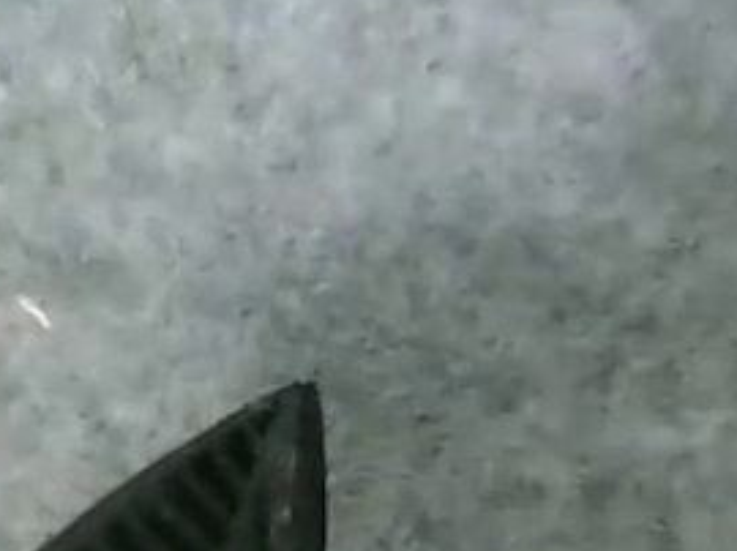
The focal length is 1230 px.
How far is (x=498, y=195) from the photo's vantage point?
0.426 ft

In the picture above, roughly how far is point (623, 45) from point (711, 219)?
2.2cm

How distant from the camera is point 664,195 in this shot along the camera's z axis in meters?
0.13

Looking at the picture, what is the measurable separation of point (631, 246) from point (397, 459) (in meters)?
0.03

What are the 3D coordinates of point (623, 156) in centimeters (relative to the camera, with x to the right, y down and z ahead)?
(2.7, -1.3, 13.1)

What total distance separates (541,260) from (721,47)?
1.18 inches

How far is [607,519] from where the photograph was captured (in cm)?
13.7

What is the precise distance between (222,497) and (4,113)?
4.4cm

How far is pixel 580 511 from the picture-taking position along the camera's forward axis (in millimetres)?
137

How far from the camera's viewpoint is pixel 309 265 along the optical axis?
0.424 feet

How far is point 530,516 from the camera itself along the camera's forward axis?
136 mm

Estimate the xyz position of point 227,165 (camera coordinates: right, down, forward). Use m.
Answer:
(-0.014, -0.011, 0.126)

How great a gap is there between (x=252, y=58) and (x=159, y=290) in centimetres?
2.6

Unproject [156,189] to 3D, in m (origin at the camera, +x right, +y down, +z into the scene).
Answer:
(-0.021, -0.009, 0.126)

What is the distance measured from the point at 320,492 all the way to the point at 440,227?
30mm

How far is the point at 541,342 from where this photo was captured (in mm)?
133

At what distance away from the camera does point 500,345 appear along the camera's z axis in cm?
13.3

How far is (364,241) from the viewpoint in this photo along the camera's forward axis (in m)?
0.13
